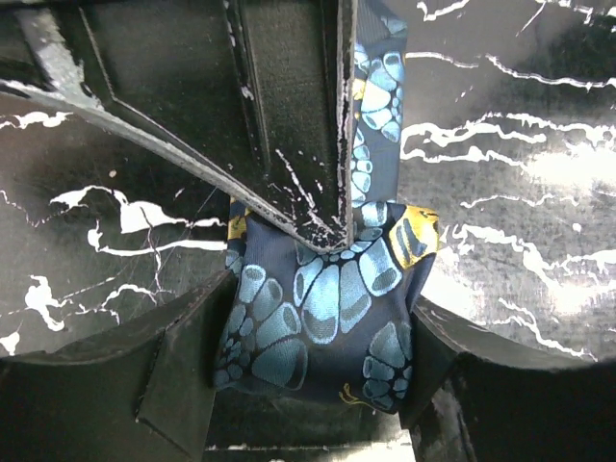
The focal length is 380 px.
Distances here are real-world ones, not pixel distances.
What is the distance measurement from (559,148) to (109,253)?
21.7 cm

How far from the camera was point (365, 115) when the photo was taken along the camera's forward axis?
143 mm

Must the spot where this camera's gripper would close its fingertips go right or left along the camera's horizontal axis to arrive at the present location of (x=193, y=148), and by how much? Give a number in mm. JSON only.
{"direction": "left", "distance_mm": 25}

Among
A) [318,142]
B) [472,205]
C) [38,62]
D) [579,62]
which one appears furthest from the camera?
[579,62]

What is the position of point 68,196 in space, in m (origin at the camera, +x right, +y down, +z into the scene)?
(-0.100, -0.016, 0.155)

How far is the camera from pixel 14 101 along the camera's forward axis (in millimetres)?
162

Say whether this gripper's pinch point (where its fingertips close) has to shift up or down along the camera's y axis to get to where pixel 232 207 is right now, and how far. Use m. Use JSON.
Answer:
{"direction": "up", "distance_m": 0.029}

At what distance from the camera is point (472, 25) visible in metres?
0.20

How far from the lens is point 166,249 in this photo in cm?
15.4

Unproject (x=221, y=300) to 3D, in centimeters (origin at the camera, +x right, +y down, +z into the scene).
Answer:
(-3.1, 2.3, 13.1)

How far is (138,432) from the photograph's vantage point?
0.07 meters

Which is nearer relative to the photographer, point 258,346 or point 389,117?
point 258,346

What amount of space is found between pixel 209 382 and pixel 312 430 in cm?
5.1

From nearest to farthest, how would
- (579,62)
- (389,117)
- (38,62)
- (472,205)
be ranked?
(38,62), (389,117), (472,205), (579,62)

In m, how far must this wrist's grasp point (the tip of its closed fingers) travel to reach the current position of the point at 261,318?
0.04

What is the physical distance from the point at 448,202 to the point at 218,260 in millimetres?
106

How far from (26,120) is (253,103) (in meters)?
0.14

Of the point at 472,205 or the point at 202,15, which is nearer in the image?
the point at 202,15

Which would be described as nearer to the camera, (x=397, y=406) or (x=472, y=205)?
(x=397, y=406)

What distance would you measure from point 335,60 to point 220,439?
135mm

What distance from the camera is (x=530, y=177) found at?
182 millimetres

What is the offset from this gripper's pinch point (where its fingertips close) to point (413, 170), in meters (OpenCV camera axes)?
(0.051, -0.049, 0.026)

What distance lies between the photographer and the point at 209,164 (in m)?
0.09

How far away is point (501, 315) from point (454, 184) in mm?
62

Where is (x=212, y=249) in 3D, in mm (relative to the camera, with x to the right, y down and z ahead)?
(-40, 6, 156)

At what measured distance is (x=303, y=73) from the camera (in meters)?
0.08

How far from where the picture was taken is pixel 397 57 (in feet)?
0.51
